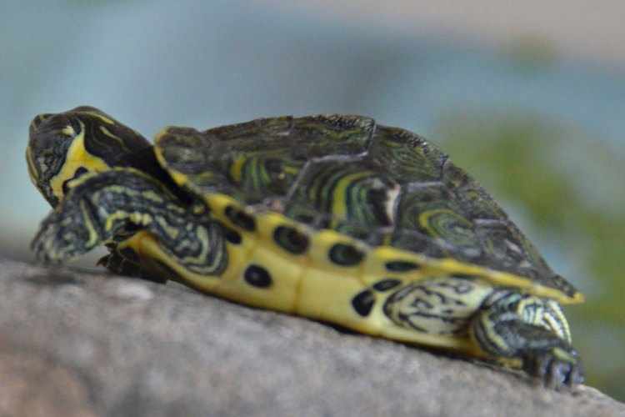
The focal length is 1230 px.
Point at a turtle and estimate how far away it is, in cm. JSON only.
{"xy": [309, 231], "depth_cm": 15.8}
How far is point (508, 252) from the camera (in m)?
0.17
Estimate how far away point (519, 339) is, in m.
0.16
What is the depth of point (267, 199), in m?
0.16
